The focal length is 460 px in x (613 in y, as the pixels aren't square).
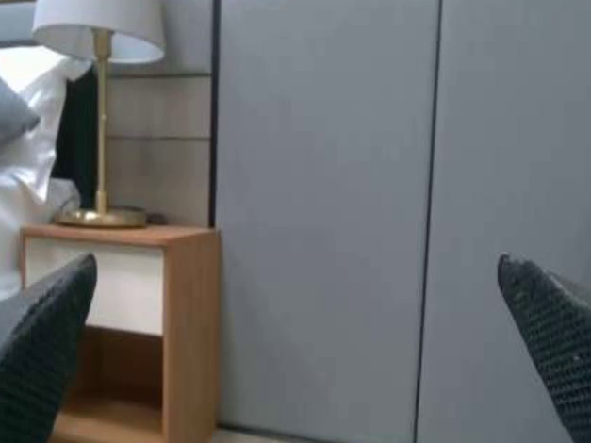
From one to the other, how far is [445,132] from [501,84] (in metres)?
0.137

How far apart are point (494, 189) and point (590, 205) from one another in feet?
0.631

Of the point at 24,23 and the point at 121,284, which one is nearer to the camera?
the point at 121,284

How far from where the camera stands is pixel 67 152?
1237 millimetres

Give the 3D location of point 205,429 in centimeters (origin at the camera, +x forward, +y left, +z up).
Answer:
(117.5, 24.2, -41.4)

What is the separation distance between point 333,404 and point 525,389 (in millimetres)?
456

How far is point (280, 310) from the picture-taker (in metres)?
1.217

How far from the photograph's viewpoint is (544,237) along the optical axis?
1.068 m

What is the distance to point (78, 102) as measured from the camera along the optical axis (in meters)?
1.236

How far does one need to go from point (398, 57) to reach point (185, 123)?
55.9 centimetres

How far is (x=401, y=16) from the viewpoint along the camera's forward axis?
110.3 centimetres

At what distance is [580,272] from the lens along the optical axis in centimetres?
105.7

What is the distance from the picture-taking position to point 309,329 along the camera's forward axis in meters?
1.203

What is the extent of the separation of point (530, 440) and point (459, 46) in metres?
0.709

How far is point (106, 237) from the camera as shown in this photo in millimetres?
946

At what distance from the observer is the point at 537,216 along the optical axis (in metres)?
1.068

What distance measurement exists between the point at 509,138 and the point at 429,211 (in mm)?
207

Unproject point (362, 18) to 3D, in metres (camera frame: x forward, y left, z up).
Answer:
(1.122, -0.154, 0.358)

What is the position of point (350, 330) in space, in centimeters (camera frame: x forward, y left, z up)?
(118.0, -13.6, -21.1)
